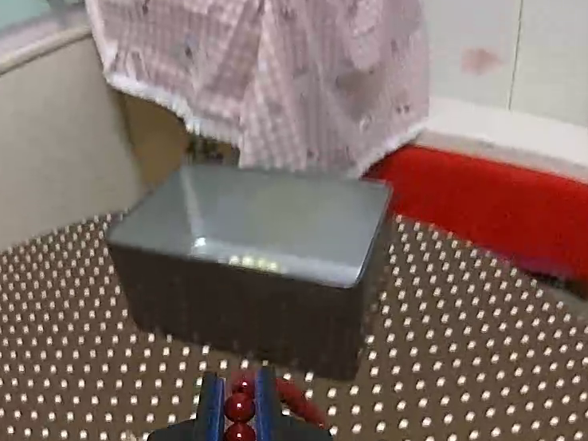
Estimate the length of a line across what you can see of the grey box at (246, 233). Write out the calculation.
Actual size ~ 11.7 cm
Edge pixels: (222, 349), (261, 168)
Apparent size = sqrt((261 - 222)**2 + (349 - 168)**2) = 185 px
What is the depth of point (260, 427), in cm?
9.7
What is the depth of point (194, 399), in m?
0.263
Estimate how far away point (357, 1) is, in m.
1.008
